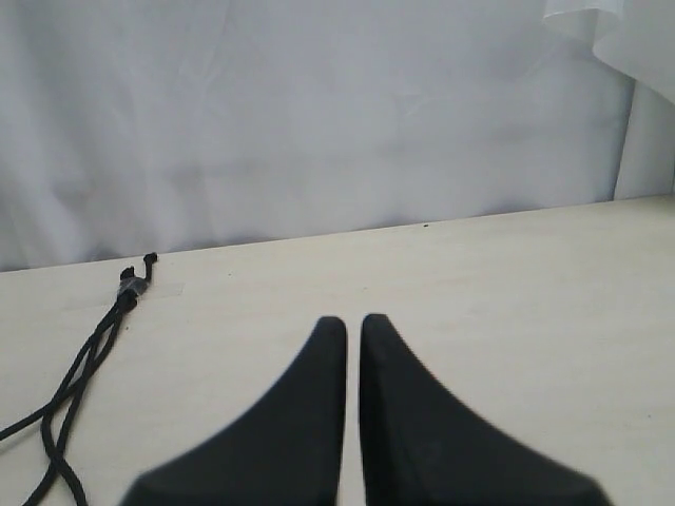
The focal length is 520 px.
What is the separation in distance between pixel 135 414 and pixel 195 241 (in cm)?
34.8

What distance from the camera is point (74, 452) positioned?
41.2cm

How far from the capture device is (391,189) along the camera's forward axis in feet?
2.427

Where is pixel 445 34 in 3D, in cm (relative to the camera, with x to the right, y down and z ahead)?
(13.6, -24.8, 65.2)

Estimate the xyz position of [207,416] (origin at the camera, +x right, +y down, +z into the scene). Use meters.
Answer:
(-0.107, 0.152, 0.433)

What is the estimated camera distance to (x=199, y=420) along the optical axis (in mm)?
431

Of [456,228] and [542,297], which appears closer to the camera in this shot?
[542,297]

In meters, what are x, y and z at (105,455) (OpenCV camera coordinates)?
(-0.178, 0.173, 0.406)

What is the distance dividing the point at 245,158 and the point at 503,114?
0.354 metres

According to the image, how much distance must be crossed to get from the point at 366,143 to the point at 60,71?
394 mm

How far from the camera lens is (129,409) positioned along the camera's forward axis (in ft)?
1.482

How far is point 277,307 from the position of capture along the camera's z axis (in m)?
0.582

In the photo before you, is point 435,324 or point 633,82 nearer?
point 435,324

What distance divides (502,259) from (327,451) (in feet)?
1.981

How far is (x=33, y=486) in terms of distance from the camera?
385 mm

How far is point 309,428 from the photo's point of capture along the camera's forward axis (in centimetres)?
7.0

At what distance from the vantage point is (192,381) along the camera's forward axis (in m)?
0.478

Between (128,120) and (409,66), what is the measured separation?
0.370 meters

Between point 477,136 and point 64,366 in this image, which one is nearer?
point 64,366

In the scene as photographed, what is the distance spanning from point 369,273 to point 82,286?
1.235 ft

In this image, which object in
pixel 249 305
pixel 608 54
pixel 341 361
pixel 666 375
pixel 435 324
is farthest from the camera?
pixel 608 54

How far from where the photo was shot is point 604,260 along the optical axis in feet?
1.982

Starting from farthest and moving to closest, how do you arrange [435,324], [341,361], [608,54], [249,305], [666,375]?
[608,54]
[249,305]
[435,324]
[666,375]
[341,361]
